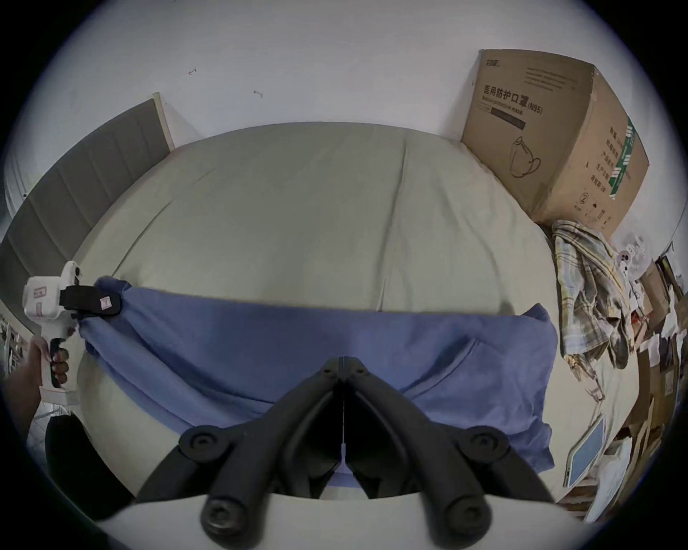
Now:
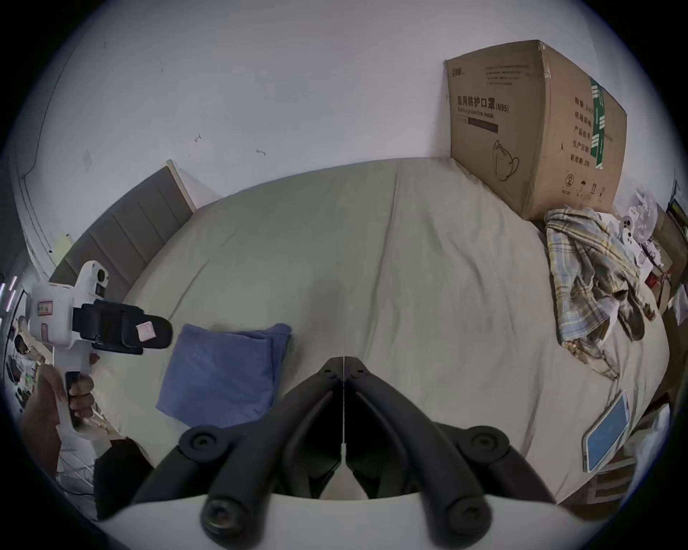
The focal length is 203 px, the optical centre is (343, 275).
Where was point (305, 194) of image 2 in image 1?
[299, 141]
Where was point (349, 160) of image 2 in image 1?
[353, 119]
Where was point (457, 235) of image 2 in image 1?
[471, 215]
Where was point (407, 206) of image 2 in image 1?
[417, 173]
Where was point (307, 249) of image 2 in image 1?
[296, 196]
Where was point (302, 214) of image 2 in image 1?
[294, 159]
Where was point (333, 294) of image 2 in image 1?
[326, 253]
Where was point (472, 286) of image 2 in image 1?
[489, 274]
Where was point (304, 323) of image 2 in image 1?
[283, 287]
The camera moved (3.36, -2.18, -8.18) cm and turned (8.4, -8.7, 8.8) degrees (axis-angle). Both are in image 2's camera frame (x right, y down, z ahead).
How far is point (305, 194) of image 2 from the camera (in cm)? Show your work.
In image 1: (299, 141)
Lens distortion: too large to triangulate
Estimated depth ≈ 68.7 cm
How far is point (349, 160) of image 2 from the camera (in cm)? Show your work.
In image 1: (353, 119)
Lens distortion: too large to triangulate
Estimated depth ≈ 87.9 cm
